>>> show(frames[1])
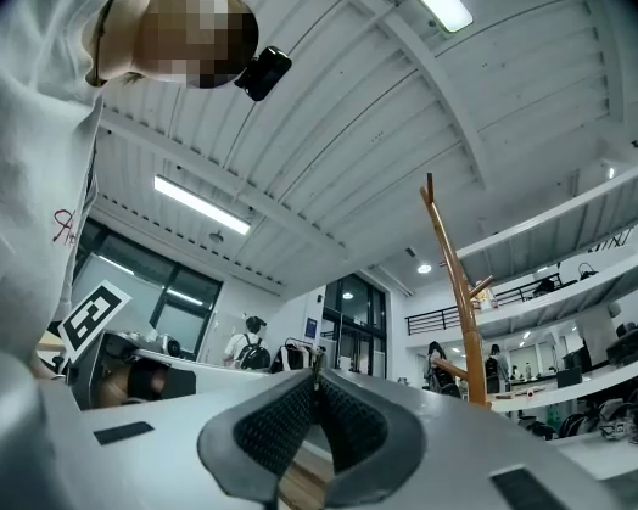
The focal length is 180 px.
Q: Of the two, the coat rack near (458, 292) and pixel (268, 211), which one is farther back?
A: pixel (268, 211)
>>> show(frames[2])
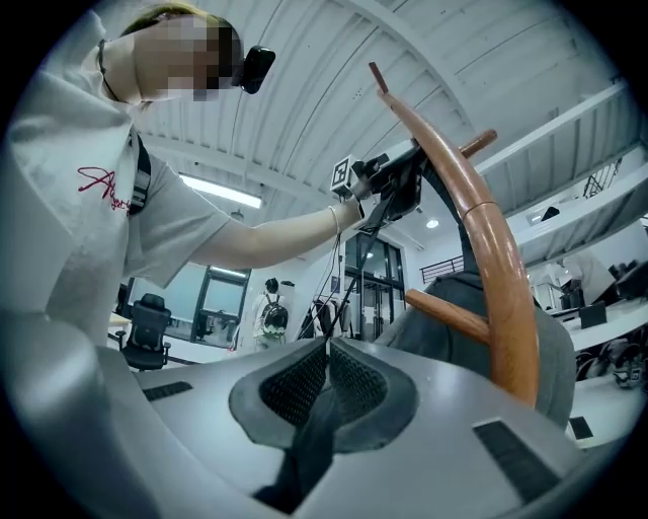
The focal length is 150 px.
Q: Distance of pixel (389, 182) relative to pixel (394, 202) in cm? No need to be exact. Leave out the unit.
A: 4
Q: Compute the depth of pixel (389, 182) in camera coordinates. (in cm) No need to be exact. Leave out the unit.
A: 23
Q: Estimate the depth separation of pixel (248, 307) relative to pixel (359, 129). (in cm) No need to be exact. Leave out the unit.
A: 115
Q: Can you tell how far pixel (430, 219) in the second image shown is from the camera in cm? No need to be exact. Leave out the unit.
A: 486
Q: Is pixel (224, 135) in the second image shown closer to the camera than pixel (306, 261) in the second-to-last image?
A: Yep.
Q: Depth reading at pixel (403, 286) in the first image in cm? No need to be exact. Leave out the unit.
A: 653
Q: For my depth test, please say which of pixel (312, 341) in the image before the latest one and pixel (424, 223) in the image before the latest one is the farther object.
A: pixel (312, 341) in the image before the latest one
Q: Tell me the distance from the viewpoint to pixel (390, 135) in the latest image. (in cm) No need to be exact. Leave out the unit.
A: 122
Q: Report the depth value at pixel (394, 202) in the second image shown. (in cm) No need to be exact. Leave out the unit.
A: 25
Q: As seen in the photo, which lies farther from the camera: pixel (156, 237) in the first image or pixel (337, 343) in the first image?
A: pixel (337, 343) in the first image
